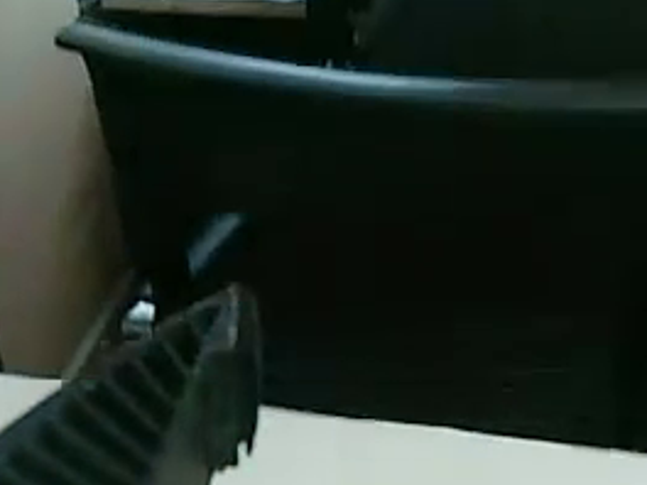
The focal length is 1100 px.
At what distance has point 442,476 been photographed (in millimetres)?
578

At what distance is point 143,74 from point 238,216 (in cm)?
13.7

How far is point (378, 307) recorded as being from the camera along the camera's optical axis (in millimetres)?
901

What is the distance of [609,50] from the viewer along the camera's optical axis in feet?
2.923

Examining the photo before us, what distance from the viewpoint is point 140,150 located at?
0.875 metres

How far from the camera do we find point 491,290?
0.868m

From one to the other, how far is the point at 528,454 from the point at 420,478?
62 mm

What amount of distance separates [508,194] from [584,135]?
0.243 ft

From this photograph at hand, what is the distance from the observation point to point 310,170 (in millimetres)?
821

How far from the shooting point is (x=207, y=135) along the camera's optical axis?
84.4 cm

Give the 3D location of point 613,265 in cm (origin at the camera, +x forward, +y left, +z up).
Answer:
(84.4, -22.0, -1.7)

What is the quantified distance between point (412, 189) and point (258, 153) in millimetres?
119

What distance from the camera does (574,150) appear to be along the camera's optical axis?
0.769m

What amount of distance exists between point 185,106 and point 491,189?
0.238 metres

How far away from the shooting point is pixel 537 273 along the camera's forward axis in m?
0.853

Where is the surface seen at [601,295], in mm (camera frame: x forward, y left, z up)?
(860, -215, -40)

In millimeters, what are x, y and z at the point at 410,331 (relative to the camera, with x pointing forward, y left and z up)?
(909, -71, -72)

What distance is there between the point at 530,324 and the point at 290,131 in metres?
0.255
